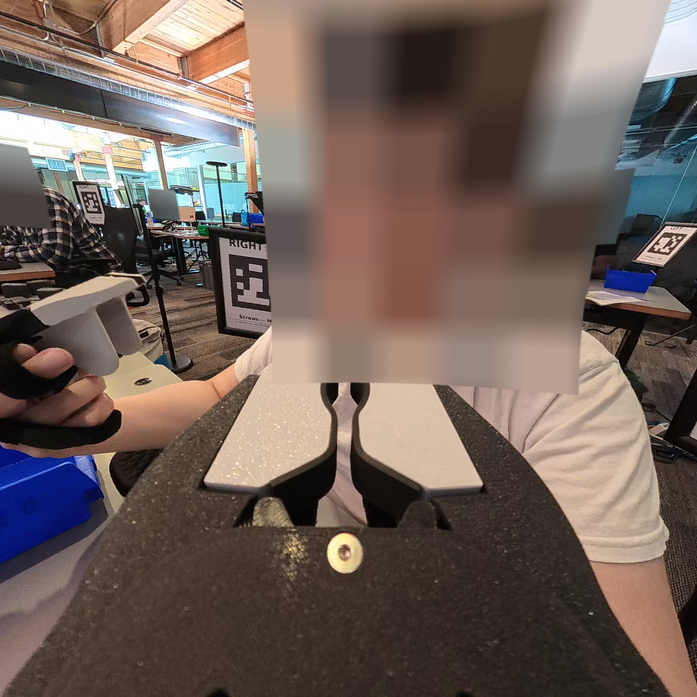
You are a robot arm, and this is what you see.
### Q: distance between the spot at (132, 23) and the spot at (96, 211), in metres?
3.320 metres

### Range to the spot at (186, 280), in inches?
181.4 inches

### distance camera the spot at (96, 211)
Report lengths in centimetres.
224.0 centimetres

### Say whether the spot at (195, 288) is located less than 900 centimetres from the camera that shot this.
yes

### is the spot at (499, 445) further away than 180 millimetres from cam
no

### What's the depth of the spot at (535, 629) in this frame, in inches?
1.6 inches

